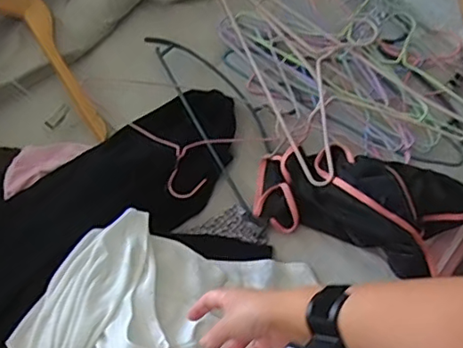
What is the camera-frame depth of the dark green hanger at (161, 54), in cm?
90.0
